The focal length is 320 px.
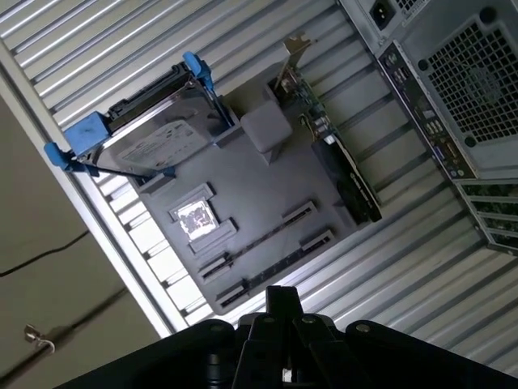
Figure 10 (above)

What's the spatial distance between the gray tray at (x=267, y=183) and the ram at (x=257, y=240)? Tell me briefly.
About 6.5 cm apart.

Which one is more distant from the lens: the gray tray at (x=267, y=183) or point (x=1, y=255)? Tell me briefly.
point (x=1, y=255)

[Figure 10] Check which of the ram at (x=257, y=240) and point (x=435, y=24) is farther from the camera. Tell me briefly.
The ram at (x=257, y=240) is the more distant one.

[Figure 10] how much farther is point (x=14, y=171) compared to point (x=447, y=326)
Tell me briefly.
78.0 cm, approximately.

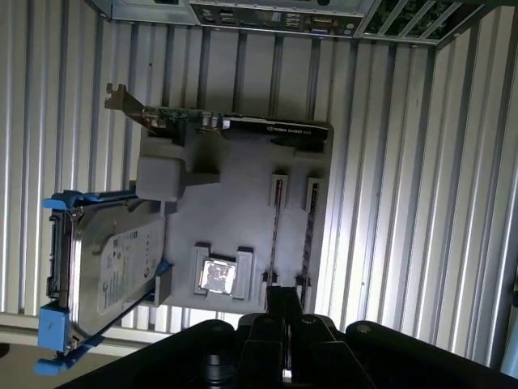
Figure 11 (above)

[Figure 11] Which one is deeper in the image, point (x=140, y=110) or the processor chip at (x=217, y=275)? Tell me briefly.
The processor chip at (x=217, y=275) is more distant.

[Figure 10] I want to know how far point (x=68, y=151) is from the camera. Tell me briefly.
It's 20.9 cm away.

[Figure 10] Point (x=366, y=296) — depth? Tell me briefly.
Roughly 36.5 cm from the viewpoint.

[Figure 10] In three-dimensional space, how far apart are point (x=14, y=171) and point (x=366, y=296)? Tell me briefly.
I get 129.1 cm.

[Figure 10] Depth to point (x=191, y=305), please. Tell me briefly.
Point (x=191, y=305) sits about 36.8 cm away.

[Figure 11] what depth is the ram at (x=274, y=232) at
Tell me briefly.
The ram at (x=274, y=232) sits about 33.8 cm away.

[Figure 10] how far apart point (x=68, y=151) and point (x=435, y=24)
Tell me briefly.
Estimated: 28.6 cm.

